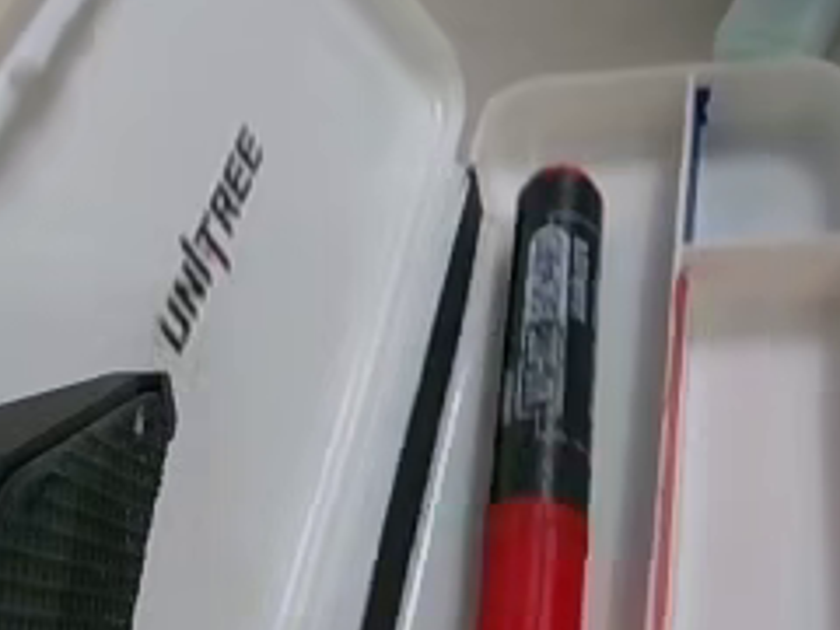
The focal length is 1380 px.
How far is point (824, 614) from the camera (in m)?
0.215
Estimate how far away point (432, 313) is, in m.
0.267
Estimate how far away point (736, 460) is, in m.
0.241
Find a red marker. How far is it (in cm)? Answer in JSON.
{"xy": [540, 456], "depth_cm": 23.4}
